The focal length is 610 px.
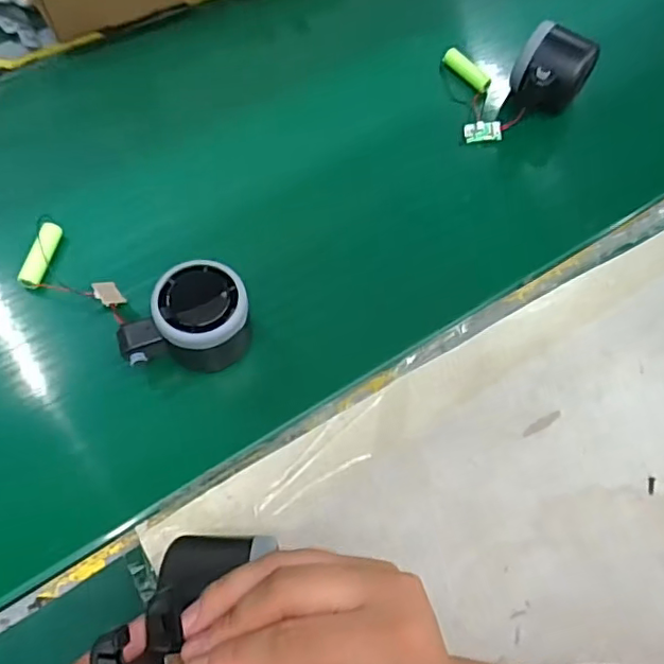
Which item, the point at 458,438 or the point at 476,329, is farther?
the point at 476,329

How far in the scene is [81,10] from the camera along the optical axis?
1.752 feet

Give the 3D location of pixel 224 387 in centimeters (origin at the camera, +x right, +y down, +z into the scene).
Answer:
(-7.9, 4.1, 44.7)

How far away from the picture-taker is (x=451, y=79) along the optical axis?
0.556 metres

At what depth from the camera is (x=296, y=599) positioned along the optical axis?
21.6cm

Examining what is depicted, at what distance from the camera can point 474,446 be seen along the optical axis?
37.8 cm

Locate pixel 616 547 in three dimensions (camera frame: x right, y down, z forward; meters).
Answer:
(0.166, 0.126, 0.356)

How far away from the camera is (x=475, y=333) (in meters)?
0.419

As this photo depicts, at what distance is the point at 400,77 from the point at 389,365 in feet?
0.964

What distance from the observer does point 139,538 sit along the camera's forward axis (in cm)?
34.8

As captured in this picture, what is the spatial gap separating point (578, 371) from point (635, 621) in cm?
15.1

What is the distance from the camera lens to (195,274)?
0.383 m

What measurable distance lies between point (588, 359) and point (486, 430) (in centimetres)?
9.1

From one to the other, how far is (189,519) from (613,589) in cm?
24.5

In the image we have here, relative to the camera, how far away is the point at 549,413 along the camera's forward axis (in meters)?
0.393

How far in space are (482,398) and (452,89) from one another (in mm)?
304

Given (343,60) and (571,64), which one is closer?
(571,64)

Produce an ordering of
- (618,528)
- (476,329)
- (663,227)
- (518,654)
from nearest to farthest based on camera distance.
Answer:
(518,654) → (618,528) → (476,329) → (663,227)

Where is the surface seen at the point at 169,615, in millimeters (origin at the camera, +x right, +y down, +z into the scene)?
(-62, 108, 232)

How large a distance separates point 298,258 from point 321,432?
0.157m

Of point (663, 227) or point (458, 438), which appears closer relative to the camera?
point (458, 438)

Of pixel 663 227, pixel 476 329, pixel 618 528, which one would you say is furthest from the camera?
pixel 663 227

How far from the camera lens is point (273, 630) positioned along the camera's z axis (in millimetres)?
206
